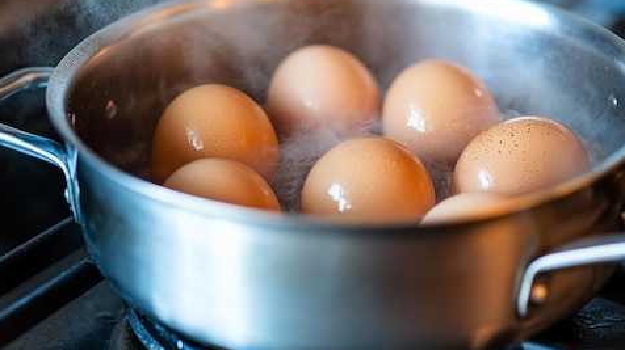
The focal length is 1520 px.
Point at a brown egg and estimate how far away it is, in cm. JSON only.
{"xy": [368, 182], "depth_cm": 55.2}
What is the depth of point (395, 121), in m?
0.637
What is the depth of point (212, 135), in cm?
60.1
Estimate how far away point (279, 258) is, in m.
0.481
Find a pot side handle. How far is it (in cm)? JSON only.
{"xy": [16, 135], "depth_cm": 56.0}
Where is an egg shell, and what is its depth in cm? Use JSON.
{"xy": [520, 157], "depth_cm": 56.4}
